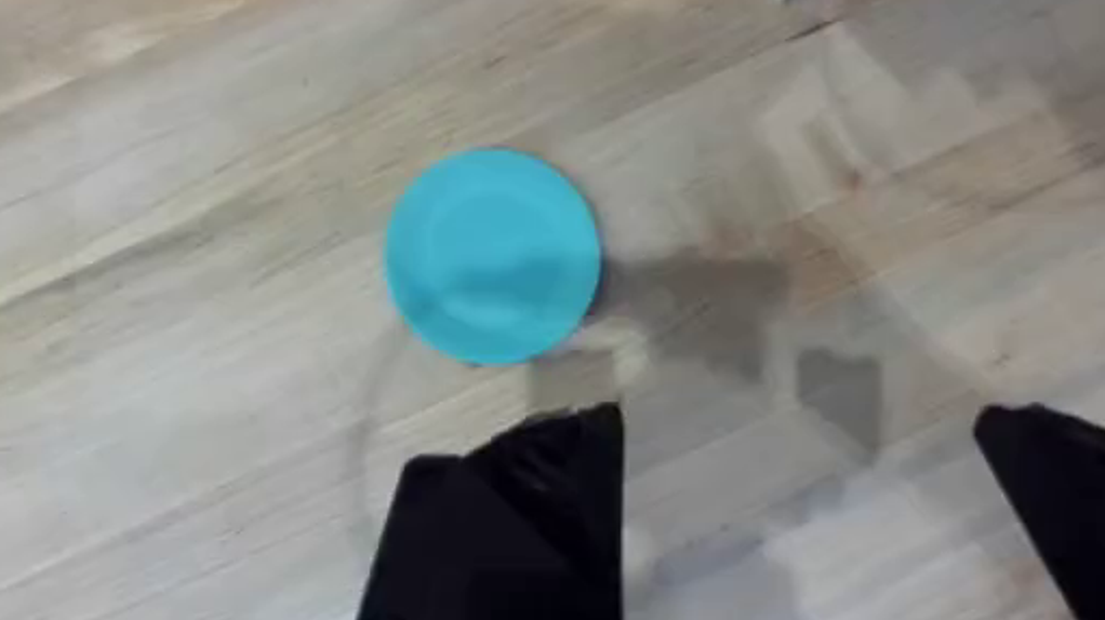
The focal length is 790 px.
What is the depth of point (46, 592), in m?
0.422
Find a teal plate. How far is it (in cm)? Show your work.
Location: (491, 251)
Opposite edges: (383, 257), (602, 257)
Size in the image = 602 − 383 = 219 px
Actual size ≈ 11.6 cm
Distance = focal length × actual size / size in the image = 790 × 11.6 / 219 = 41.8 cm
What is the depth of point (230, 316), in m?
0.423
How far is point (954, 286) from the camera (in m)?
0.438
